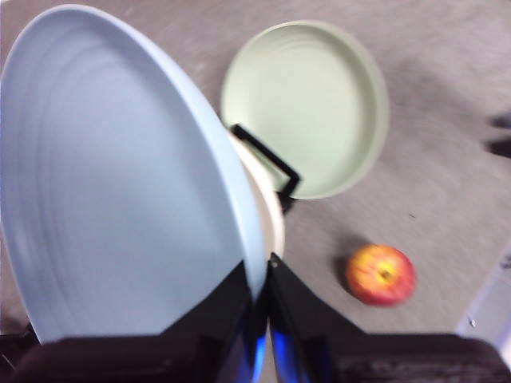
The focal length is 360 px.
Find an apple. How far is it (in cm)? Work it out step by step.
Location: (380, 273)
Edges: (346, 274), (414, 274)
Span in the image = 414 - 346 = 68 px
True span ≈ 7.3 cm
Depth = focal length * true span / span in the image = 360 * 7.3 / 68 = 38.6 cm
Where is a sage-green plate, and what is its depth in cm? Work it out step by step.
Location: (304, 87)
Edges: (250, 40), (370, 165)
Span in the image = sqrt((370 - 250)^2 + (165 - 40)^2) = 173 px
True span ≈ 19.6 cm
Depth = focal length * true span / span in the image = 360 * 19.6 / 173 = 40.8 cm
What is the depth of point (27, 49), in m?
0.172
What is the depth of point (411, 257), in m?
0.476
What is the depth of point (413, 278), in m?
0.403
